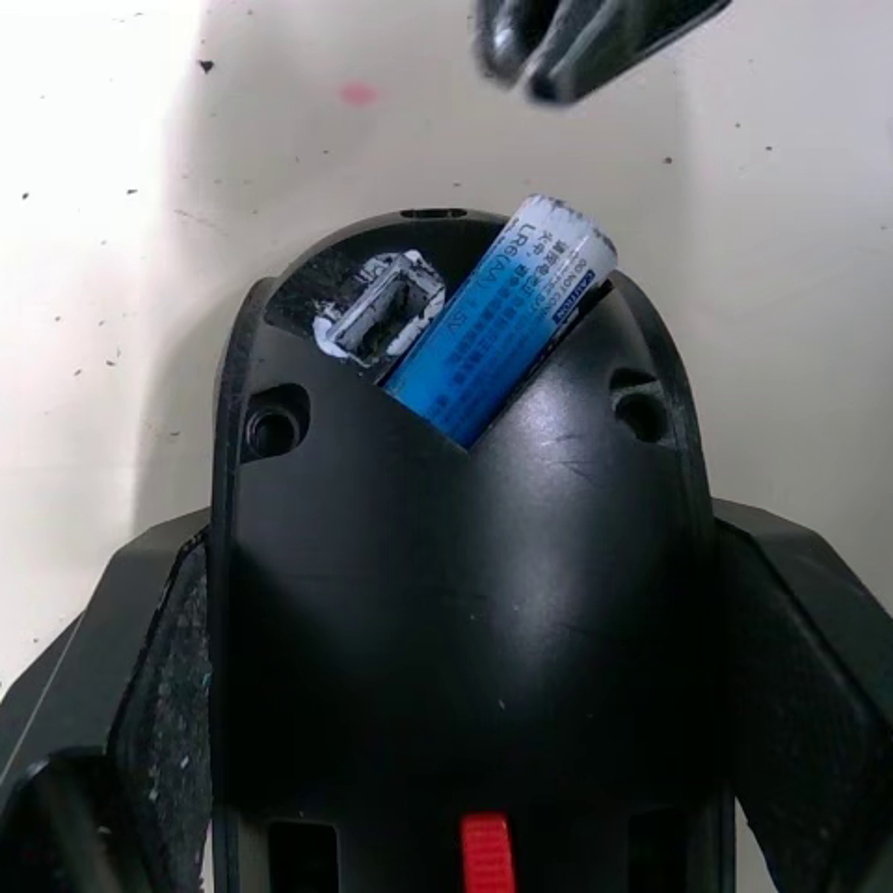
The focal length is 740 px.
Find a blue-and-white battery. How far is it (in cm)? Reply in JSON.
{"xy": [553, 255], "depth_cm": 8.8}
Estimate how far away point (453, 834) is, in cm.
7.2
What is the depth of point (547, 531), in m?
0.079
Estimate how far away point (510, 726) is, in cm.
7.4
